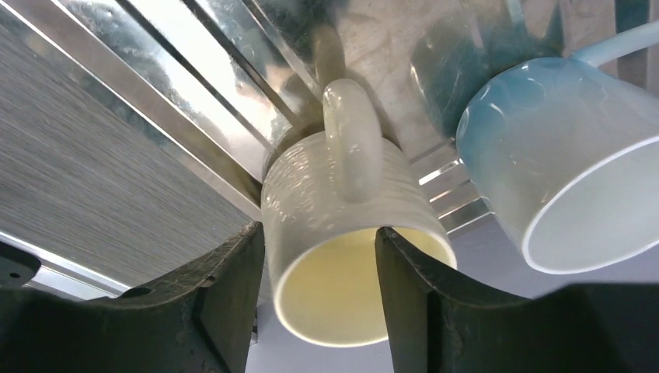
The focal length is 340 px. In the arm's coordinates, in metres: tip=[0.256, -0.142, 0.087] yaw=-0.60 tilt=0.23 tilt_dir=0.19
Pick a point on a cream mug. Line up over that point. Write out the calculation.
Cream mug: pixel (342, 190)
Spot straight below the gripper: (316, 218)
Gap right in the picture ≈ 0.014 m
Gap up in the picture ≈ 0.006 m
Picture right, in the arm's axes = (cos(yaw), sin(yaw)) = (cos(-0.60), sin(-0.60)) = (0.825, -0.565)
Picture up, in the arm's axes = (-sin(yaw), cos(yaw)) = (0.565, 0.825)
Move = gap right × picture right + gap up × picture up = 0.014 × (0.825, -0.565) + 0.006 × (0.565, 0.825) = (0.015, -0.003) m
Goal = tip + move = (0.256, -0.142) + (0.015, -0.003) = (0.271, -0.145) m
Length of the move = √(0.015² + (-0.003)²) = 0.015 m
Already lined up (within 0.02 m)? 0.015 < 0.02, so yes
